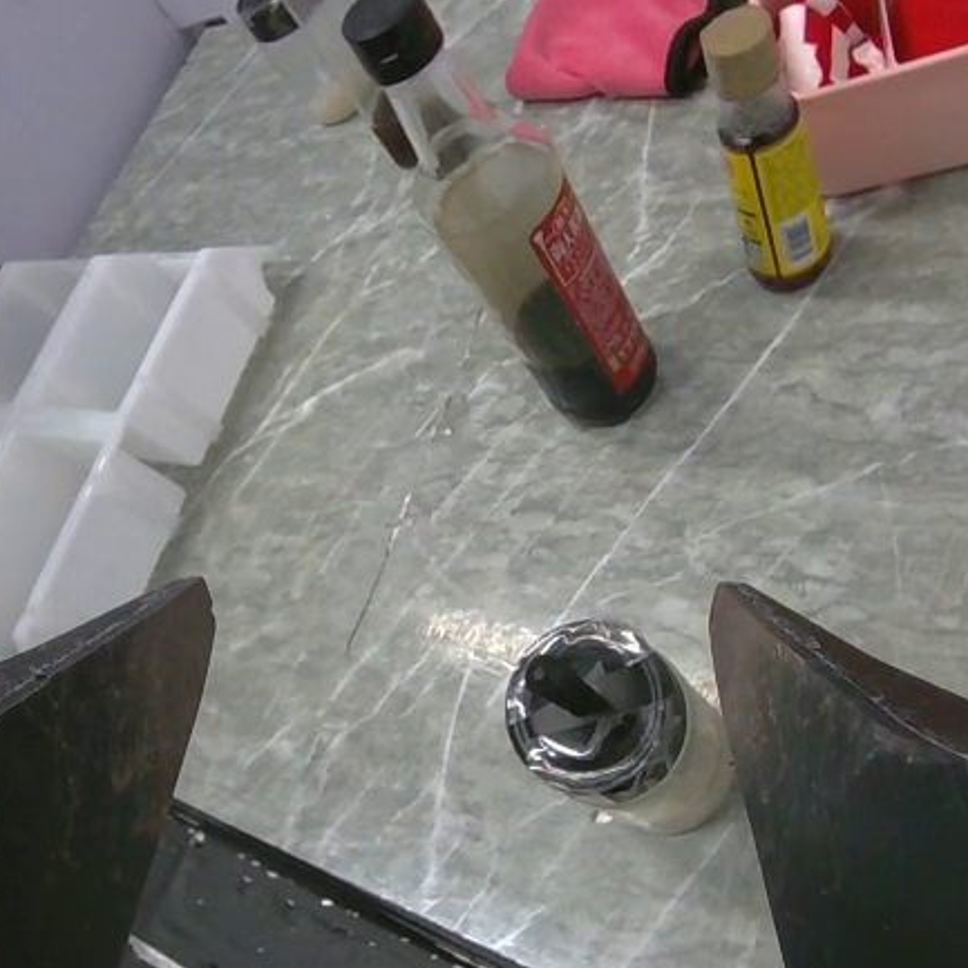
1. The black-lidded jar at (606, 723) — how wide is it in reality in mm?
57 millimetres
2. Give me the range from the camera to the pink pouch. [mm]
611 millimetres
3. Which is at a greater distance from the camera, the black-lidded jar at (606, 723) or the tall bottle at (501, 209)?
The tall bottle
